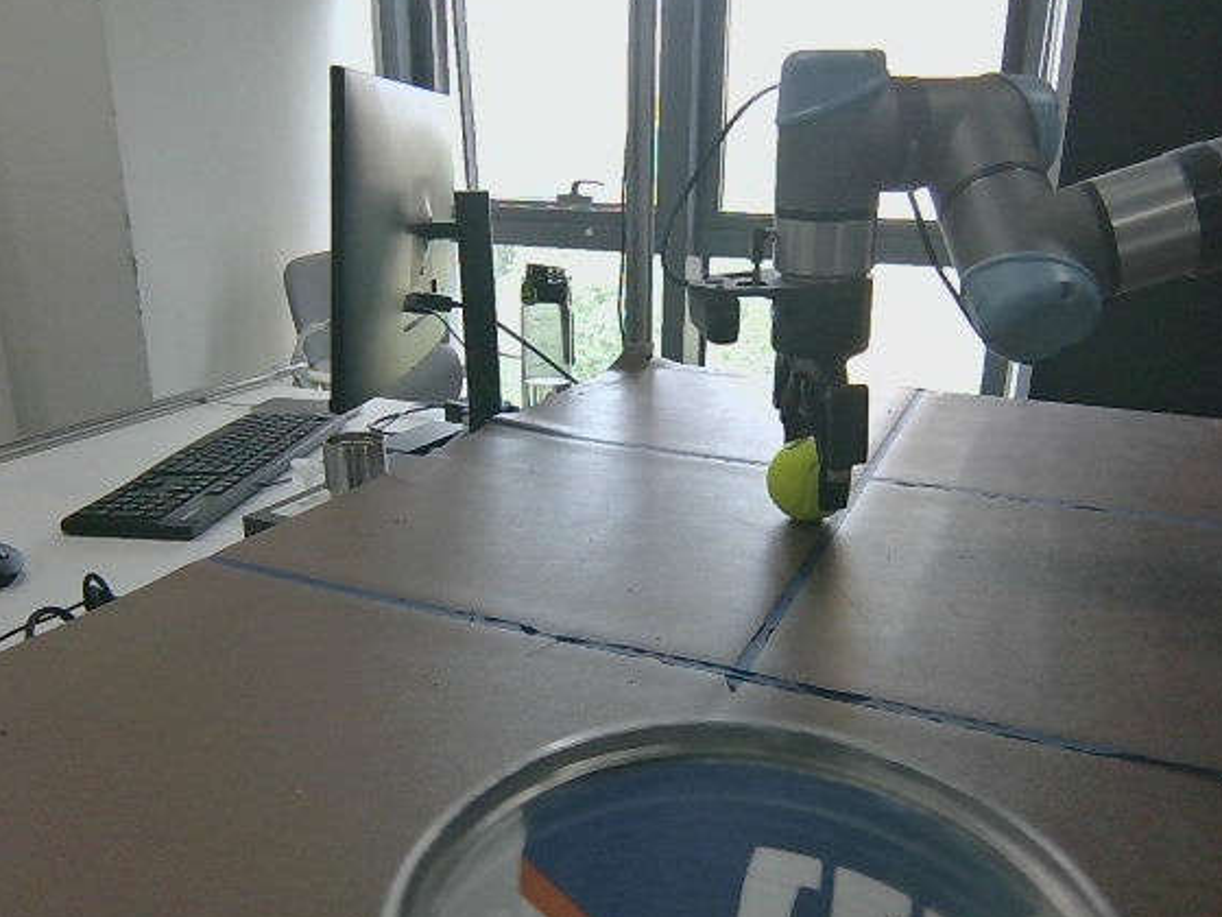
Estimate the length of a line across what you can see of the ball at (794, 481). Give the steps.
True span ≈ 6.3 cm
Edges: (787, 443), (801, 520)
Apparent span = sqrt((801 - 787)^2 + (520 - 443)^2) = 78 px
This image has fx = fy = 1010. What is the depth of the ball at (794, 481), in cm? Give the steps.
Depth = focal length * true span / apparent span = 1010 * 6.3 / 78 = 81.6 cm
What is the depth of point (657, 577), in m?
0.713
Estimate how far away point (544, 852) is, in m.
0.437
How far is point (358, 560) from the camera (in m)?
0.735
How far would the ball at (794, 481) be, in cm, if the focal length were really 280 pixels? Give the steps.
Depth = focal length * true span / apparent span = 280 * 6.3 / 78 = 22.6 cm
